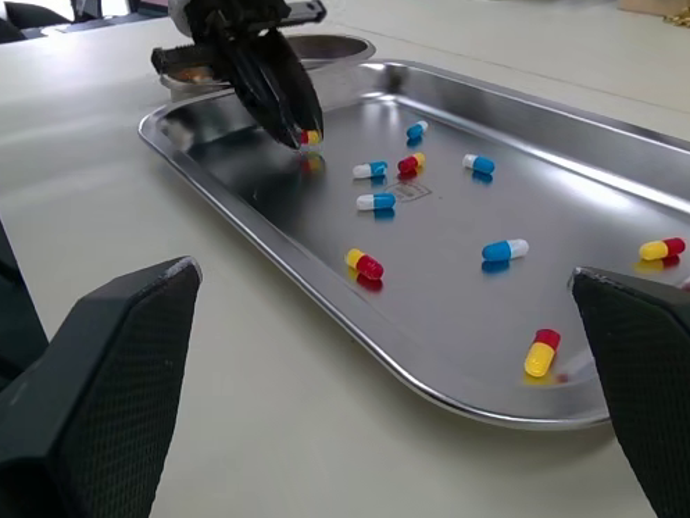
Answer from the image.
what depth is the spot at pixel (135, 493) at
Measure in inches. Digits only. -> 2.8
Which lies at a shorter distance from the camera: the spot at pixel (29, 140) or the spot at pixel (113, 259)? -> spot at pixel (113, 259)
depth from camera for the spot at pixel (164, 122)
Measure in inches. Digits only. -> 12.4
